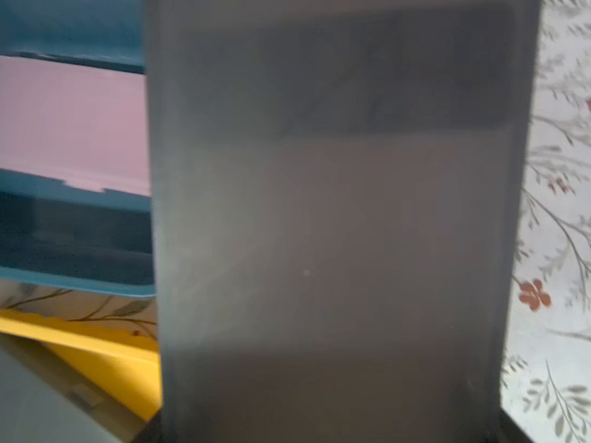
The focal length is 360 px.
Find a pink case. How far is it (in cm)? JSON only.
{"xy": [43, 117], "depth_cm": 24.7}
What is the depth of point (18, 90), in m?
0.253
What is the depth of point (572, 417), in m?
0.215
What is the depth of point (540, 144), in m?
0.242
